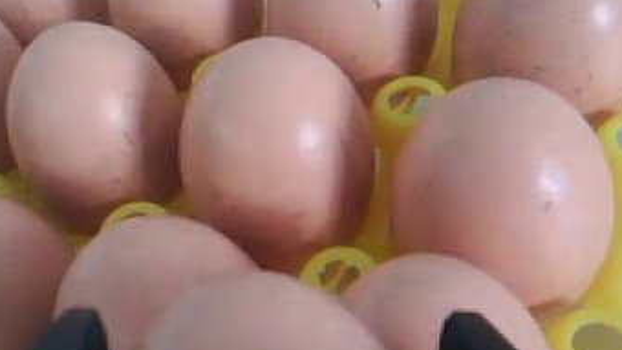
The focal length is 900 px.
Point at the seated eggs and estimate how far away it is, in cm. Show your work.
Pixel: (278, 145)
Opposite edges: (192, 86), (364, 211)
Span in the image = sqrt((364 - 192)^2 + (211 - 86)^2) = 213 px
Physical span ≈ 4.3 cm
Distance = focal length * physical span / span in the image = 900 * 4.3 / 213 = 18.2 cm
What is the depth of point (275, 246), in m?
0.178
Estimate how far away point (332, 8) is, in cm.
20.0
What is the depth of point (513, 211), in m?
0.152
